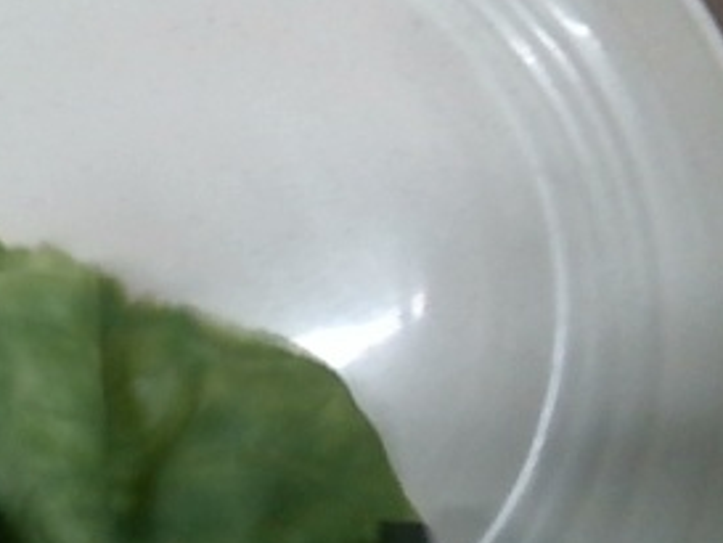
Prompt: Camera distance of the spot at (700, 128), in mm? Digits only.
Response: 179

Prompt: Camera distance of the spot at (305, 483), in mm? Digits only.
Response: 152

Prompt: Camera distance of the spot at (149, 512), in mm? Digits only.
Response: 144

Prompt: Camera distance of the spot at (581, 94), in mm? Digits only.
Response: 184

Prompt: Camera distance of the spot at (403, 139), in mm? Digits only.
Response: 180

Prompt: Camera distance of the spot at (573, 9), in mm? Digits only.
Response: 185

